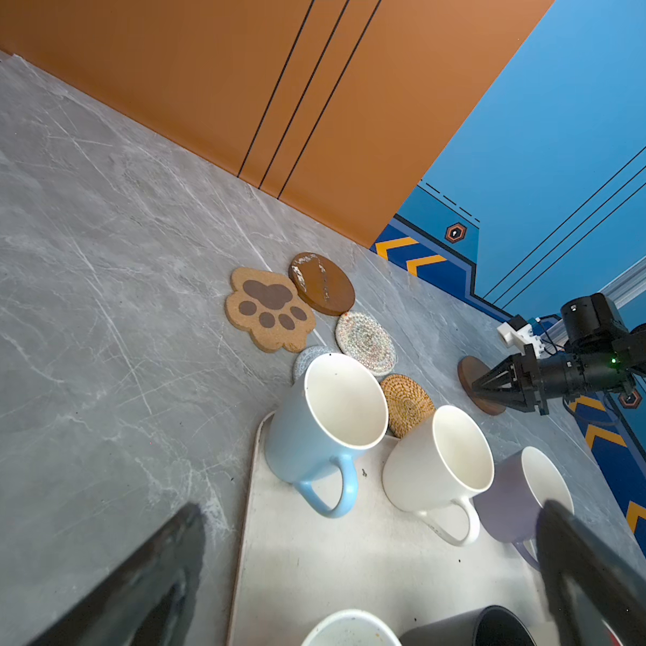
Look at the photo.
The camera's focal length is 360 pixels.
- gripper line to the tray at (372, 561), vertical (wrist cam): 10 in down
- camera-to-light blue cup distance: 14 in
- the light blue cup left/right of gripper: left
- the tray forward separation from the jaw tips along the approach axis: 6 in
